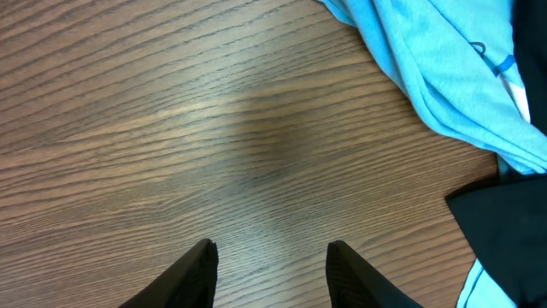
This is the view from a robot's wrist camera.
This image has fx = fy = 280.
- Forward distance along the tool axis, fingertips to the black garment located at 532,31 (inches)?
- about 6.0 inches
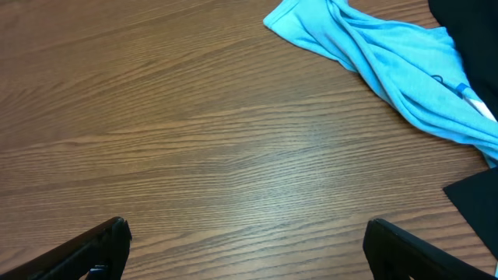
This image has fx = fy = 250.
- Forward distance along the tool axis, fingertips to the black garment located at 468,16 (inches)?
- about 11.5 inches
